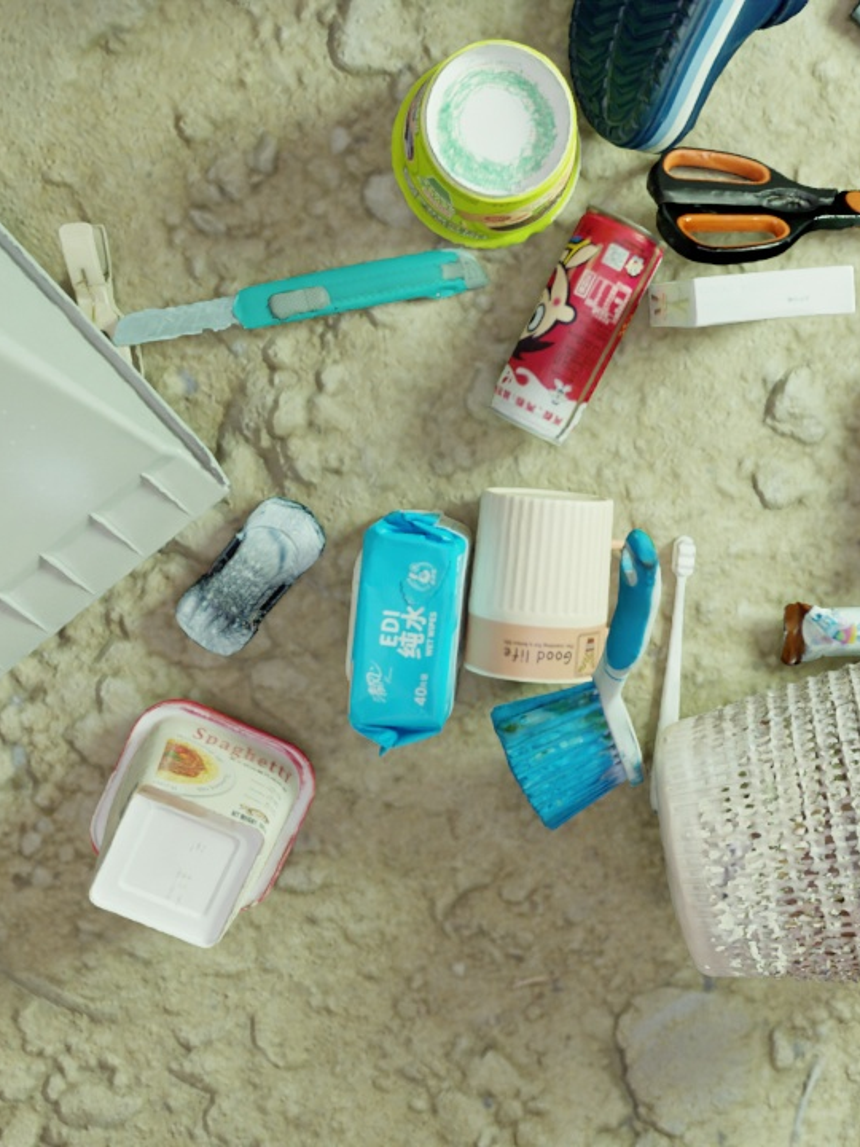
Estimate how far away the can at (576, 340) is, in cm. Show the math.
Endpoints: (627, 223), (523, 430)
Real size ~ 13.6 cm
Apparent size = sqrt((627 - 523)**2 + (430 - 223)**2) = 232 px
Focal length ~ 1460 px
Distance = focal length * real size / apparent size = 1460 * 13.6 / 232 = 85.6 cm
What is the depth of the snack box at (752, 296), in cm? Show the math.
Endpoints: (649, 307), (854, 287)
Real size ~ 11.4 cm
Apparent size = sqrt((854 - 649)**2 + (307 - 287)**2) = 206 px
Distance = focal length * real size / apparent size = 1460 * 11.4 / 206 = 80.8 cm
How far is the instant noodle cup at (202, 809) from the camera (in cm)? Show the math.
Endpoints: (240, 722), (150, 928)
Real size ~ 13.1 cm
Apparent size = sqrt((240 - 150)**2 + (928 - 722)**2) = 225 px
Distance = focal length * real size / apparent size = 1460 * 13.1 / 225 = 85.0 cm
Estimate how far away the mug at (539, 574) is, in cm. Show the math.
Endpoints: (540, 489), (540, 684)
Real size ~ 11.6 cm
Apparent size = 684 - 489 = 195 px
Distance = focal length * real size / apparent size = 1460 * 11.6 / 195 = 86.9 cm
